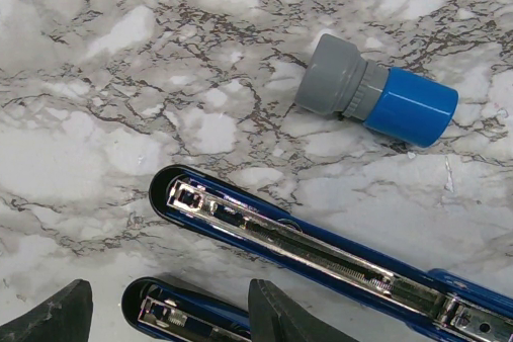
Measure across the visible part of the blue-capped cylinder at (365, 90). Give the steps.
Physical size ≈ 6.4 cm
Edges: (308, 67), (447, 125)
Apparent size = √((447 − 308)² + (125 − 67)²) = 151 px
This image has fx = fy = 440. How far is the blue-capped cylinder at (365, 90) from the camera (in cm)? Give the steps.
Distance from the camera = focal length × physical size ÷ apparent size = 440 × 6.4 ÷ 151 = 18.6 cm
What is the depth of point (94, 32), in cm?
23.5
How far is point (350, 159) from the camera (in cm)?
21.5
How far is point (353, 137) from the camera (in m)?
0.214
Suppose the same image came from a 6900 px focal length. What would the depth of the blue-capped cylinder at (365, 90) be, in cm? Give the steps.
Distance from the camera = focal length × physical size ÷ apparent size = 6900 × 6.4 ÷ 151 = 292.5 cm
